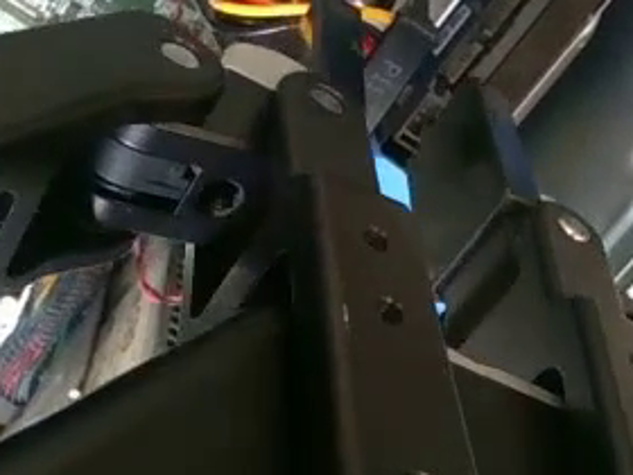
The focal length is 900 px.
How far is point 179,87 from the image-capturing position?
0.102 meters

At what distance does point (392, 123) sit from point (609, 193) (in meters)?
0.071

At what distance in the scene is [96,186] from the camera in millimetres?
102

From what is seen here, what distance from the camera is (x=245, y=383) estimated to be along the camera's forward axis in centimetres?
8.0

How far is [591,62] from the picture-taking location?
0.878ft

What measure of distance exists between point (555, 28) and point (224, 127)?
10.7 cm

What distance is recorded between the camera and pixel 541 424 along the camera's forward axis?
0.295ft

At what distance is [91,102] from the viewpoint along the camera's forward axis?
9.3cm

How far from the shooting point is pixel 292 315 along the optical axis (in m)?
0.087

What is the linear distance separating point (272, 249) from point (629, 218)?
0.150 meters

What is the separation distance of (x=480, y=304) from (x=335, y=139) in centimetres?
3.2

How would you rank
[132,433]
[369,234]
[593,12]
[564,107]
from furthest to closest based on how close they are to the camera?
[564,107] > [593,12] > [369,234] > [132,433]

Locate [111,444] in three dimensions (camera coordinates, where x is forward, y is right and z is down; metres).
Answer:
(0.069, -0.015, 0.015)

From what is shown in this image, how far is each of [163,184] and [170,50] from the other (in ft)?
0.054

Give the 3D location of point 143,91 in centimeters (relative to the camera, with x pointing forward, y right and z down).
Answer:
(9.8, -1.9, -1.6)

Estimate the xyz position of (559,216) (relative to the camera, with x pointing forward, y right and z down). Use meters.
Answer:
(0.120, 0.033, -0.003)

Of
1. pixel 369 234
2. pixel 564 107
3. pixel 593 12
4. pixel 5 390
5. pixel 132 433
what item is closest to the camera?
pixel 132 433

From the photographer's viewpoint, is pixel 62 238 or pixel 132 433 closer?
pixel 132 433

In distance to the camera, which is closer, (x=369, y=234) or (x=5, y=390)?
(x=369, y=234)

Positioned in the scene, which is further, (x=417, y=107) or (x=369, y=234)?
(x=417, y=107)

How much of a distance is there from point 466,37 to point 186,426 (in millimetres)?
136

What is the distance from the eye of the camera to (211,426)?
7.5cm

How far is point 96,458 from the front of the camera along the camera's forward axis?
2.67 inches
